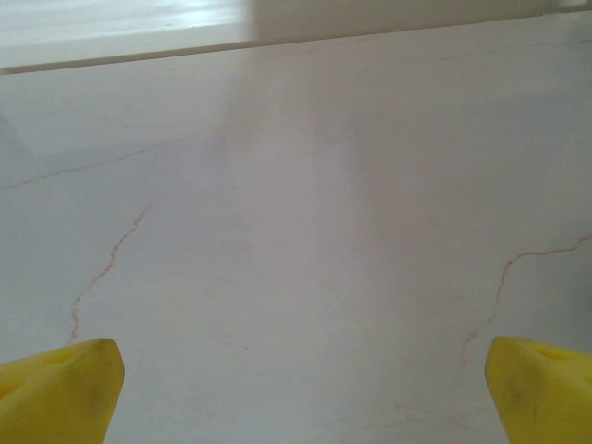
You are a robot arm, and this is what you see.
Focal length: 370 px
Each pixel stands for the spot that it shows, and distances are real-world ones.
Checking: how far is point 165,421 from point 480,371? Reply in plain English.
The 3D distance between point 165,421 and point 480,371 comes to 131 mm.
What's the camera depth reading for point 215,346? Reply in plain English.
Measured from the camera, point 215,346 is 164 mm away.
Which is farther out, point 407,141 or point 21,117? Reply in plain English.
Between point 407,141 and point 21,117, the object deeper in the scene is point 21,117.
